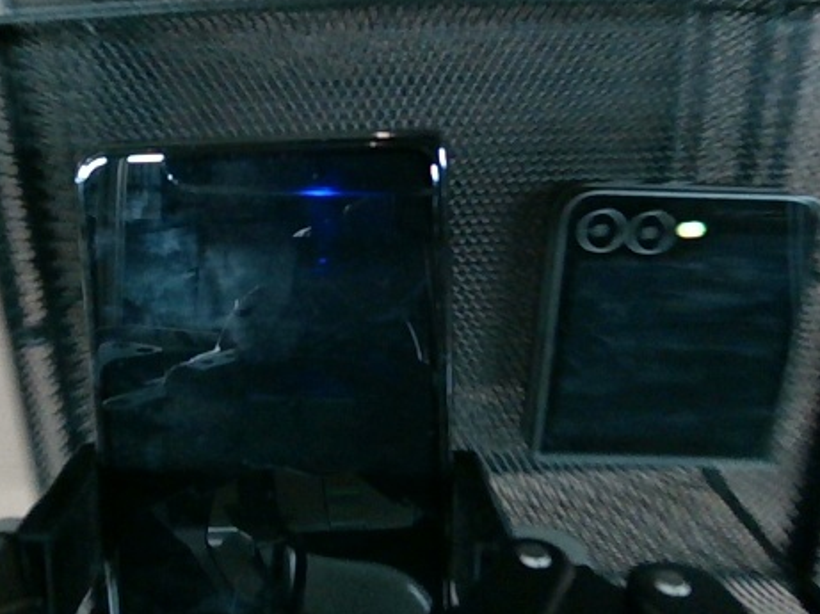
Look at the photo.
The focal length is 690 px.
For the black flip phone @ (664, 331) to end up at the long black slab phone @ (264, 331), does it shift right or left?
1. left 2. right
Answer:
1.
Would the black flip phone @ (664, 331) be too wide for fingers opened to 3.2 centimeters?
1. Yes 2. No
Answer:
1.
